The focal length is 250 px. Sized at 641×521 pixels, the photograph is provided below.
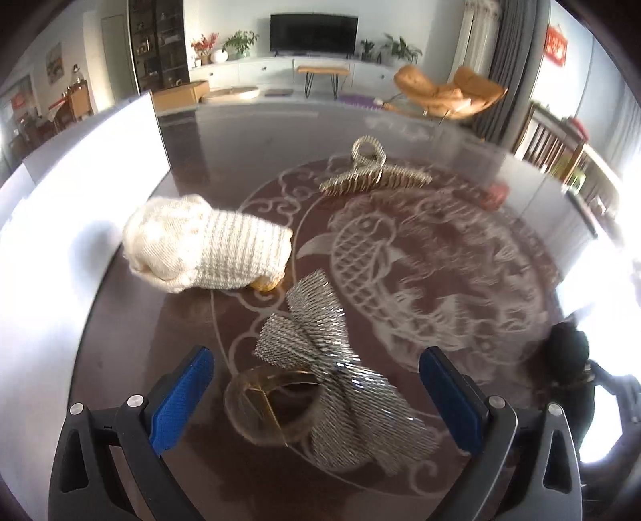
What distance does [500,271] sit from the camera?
17.2 centimetres

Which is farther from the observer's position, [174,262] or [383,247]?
[383,247]

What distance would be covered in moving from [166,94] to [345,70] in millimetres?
1834

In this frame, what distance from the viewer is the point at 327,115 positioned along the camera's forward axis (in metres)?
0.330

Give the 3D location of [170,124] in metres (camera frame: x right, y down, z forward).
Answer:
(-0.259, -0.276, 0.322)

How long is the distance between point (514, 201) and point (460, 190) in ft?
0.349

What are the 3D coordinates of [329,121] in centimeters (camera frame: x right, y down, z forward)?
(2.2, -23.1, 31.1)

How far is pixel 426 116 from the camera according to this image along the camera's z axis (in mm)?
1589

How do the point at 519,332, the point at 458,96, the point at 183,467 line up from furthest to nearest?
1. the point at 458,96
2. the point at 519,332
3. the point at 183,467

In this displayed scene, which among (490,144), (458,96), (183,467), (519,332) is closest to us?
(183,467)

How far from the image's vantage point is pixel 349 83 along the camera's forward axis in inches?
75.20

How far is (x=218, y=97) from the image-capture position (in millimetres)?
1807

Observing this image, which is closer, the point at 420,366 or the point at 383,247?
the point at 420,366

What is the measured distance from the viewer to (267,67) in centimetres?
181.5

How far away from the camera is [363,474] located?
93mm

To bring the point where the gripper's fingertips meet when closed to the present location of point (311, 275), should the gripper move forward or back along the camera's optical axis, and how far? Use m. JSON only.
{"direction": "forward", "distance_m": 0.026}

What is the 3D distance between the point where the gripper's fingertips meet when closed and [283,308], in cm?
2.8

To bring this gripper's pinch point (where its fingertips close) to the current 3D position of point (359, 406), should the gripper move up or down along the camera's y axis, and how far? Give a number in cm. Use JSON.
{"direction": "down", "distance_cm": 2.8}

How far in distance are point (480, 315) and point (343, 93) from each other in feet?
8.808

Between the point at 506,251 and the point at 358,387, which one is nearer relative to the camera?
the point at 358,387

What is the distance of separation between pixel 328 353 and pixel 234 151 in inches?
9.70

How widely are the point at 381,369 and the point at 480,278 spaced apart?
0.115 m

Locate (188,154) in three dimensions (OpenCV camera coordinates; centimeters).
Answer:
(-15.5, -15.2, 24.8)

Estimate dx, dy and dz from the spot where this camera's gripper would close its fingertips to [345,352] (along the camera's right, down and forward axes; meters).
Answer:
(0.015, 0.002, -0.012)

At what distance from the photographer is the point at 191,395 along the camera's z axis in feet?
0.277

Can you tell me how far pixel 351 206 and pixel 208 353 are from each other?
155 millimetres

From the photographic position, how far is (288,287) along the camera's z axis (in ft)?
0.497
